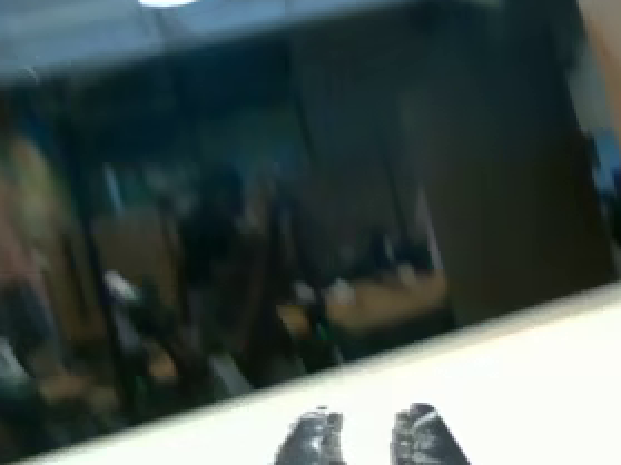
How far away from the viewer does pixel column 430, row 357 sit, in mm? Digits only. 867
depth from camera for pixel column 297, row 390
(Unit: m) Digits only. 0.862
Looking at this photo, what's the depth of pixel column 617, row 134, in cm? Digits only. 89.1
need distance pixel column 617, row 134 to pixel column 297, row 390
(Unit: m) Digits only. 0.510
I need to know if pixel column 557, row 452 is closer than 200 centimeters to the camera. yes
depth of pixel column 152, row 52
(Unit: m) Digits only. 2.546
